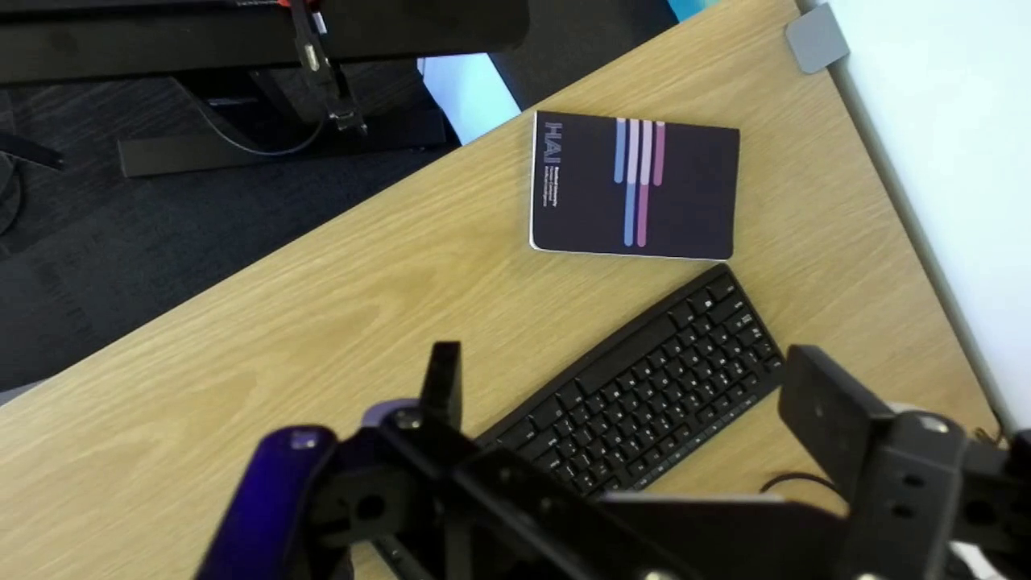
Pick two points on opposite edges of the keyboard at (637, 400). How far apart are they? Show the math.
Real size ~ 14.6 cm
Edges: (597, 346), (681, 460)
Apparent size = sqrt((681 - 597)**2 + (460 - 346)**2) = 142 px
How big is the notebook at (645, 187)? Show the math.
Real size ~ 20.4 cm
Edges: (532, 180), (734, 193)
Apparent size = sqrt((734 - 532)**2 + (193 - 180)**2) = 202 px
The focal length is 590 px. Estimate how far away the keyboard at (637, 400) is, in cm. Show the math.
Depth = focal length * real size / apparent size = 590 * 14.6 / 142 = 60.7 cm
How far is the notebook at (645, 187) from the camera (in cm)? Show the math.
Depth = focal length * real size / apparent size = 590 * 20.4 / 202 = 59.6 cm
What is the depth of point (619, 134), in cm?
55.9
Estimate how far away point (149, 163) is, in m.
1.087
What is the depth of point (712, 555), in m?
0.084
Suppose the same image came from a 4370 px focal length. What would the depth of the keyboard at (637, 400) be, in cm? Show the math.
Depth = focal length * real size / apparent size = 4370 * 14.6 / 142 = 449.3 cm
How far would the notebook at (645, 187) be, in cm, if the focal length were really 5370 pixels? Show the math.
Depth = focal length * real size / apparent size = 5370 * 20.4 / 202 = 542.3 cm
